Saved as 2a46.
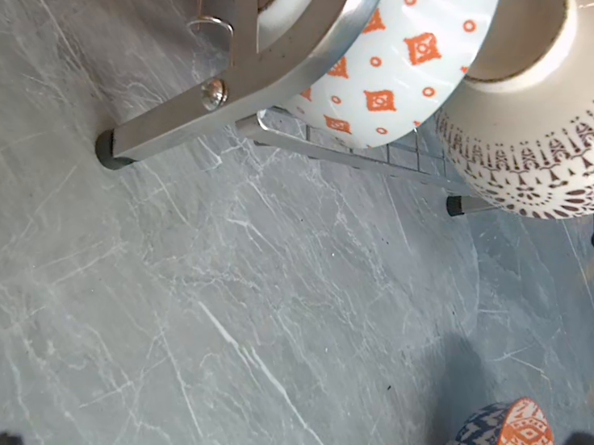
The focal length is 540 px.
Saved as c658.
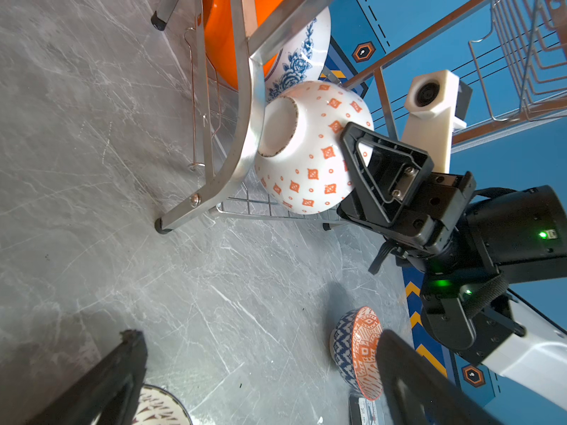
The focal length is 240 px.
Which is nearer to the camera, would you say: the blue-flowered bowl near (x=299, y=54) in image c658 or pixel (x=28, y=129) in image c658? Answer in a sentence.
That would be pixel (x=28, y=129) in image c658.
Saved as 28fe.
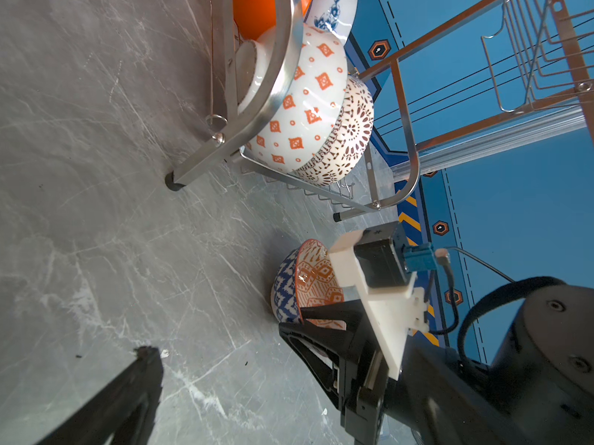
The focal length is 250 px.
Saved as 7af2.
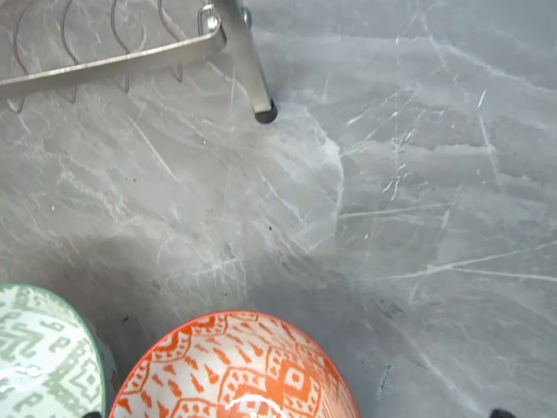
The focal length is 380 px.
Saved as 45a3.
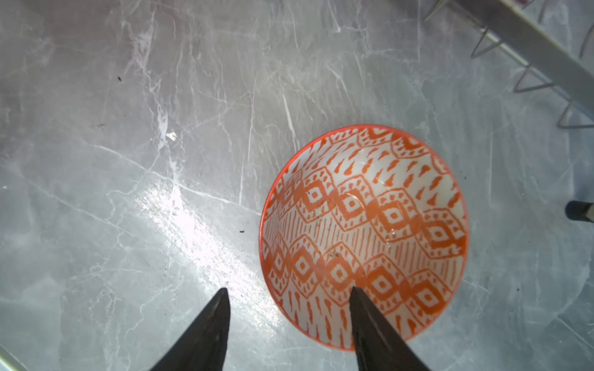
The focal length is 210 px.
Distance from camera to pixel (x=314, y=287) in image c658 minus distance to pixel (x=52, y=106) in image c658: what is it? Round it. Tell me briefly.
About 22 centimetres further away.
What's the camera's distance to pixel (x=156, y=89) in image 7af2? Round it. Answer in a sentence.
I'd estimate 29 centimetres.
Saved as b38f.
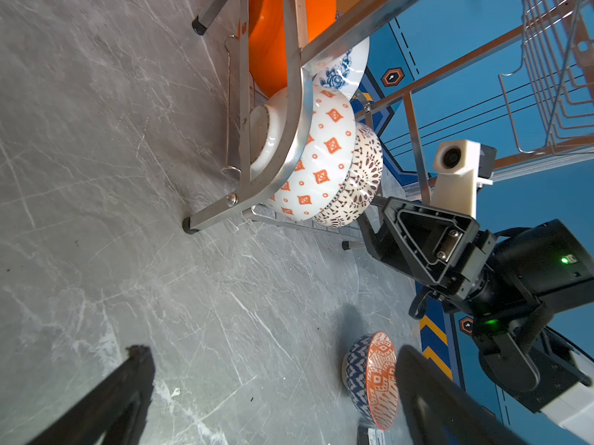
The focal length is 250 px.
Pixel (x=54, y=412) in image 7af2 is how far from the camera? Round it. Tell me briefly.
Maybe 23 centimetres.
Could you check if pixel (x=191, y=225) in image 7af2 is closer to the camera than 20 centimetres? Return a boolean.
False
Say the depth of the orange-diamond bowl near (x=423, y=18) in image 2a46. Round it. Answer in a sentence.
I'd estimate 17 centimetres.
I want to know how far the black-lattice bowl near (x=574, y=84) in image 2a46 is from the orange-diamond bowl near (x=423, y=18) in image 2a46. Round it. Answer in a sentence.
They're about 7 centimetres apart.
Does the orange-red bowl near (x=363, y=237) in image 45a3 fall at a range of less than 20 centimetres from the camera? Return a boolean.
True
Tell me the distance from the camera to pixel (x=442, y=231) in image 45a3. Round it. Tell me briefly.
13 centimetres, roughly.
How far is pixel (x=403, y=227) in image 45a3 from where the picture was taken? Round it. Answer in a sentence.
I'd say 15 centimetres.
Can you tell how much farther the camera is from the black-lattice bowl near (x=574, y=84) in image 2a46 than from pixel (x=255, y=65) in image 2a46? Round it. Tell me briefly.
3 centimetres more distance.
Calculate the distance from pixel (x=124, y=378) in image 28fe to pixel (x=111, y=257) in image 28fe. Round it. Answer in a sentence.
It's about 13 centimetres.
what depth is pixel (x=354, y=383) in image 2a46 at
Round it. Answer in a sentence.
It's roughly 35 centimetres from the lens.
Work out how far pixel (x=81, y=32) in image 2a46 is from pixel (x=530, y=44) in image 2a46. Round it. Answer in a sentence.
It's about 18 centimetres.
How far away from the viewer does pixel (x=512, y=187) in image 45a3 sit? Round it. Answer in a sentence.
I'd estimate 18 centimetres.
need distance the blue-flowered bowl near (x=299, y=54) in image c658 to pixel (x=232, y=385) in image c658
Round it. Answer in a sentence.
I get 33 centimetres.
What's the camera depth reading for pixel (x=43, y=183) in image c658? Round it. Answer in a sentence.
I'd say 16 centimetres.
